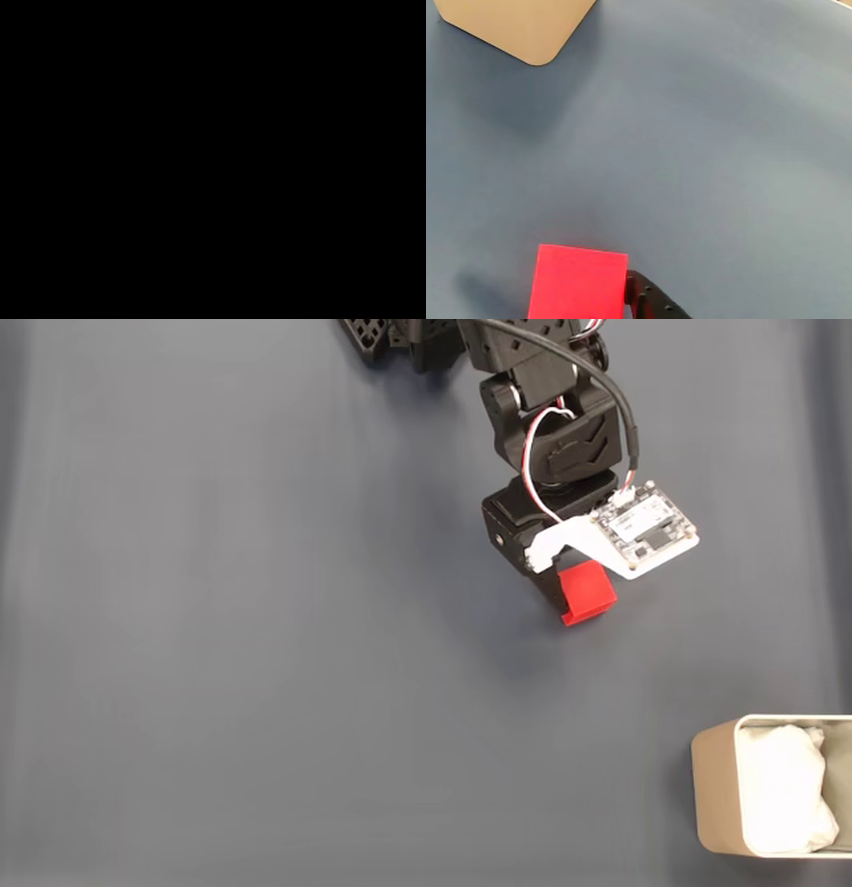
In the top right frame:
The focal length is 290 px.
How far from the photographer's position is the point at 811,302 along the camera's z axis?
0.17 m

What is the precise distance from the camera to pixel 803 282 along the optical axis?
175mm

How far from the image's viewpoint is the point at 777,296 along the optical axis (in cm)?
16.9

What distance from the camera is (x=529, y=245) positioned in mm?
144
